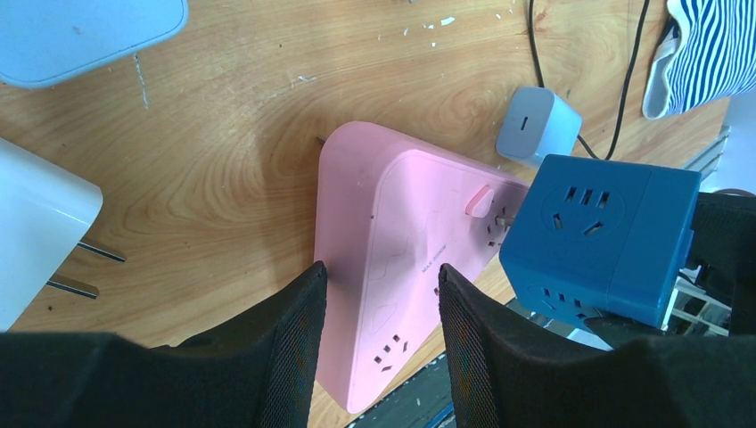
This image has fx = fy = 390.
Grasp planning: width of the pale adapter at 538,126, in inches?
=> About 1.8 inches across.
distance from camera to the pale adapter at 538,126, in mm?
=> It's 215 millimeters away.
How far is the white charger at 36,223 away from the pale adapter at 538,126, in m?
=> It comes to 0.216 meters.
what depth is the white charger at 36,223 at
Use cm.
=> Roughly 8.9 centimeters.
